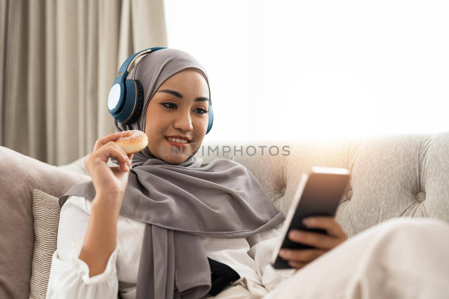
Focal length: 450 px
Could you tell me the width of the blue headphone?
About 20.3 cm
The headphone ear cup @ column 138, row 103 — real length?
About 8.2 cm
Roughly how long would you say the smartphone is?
About 14.6 cm
